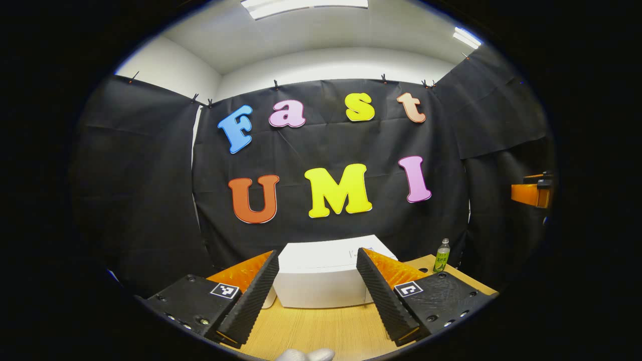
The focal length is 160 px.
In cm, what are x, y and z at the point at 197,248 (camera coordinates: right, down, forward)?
(-69.7, 42.7, 64.8)

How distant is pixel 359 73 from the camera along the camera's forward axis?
915mm

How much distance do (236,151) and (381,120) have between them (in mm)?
853

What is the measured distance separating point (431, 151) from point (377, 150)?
0.341 m

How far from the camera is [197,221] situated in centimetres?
71.0

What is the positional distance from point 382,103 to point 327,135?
45.1cm

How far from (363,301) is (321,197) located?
571 mm

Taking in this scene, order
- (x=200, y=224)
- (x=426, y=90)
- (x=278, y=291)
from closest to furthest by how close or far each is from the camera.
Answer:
(x=278, y=291) < (x=200, y=224) < (x=426, y=90)

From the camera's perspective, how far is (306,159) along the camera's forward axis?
810 mm

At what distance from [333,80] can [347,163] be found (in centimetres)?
63.9

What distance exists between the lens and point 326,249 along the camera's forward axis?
1.713ft

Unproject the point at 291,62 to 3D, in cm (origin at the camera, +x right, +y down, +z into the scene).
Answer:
(-26.8, -129.8, 109.1)

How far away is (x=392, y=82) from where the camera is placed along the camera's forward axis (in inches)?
33.15

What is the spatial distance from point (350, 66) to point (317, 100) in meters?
0.578

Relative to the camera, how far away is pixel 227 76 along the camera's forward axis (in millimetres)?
1196

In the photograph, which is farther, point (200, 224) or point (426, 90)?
point (426, 90)

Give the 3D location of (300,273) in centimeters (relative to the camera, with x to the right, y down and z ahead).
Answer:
(-5.2, 28.1, 37.1)

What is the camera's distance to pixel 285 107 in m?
0.837

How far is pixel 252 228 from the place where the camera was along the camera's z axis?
762mm

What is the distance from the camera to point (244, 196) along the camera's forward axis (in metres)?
0.775

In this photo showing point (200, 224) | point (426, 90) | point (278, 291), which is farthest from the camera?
point (426, 90)

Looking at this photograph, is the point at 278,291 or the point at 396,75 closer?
the point at 278,291

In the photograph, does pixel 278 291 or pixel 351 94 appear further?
pixel 351 94
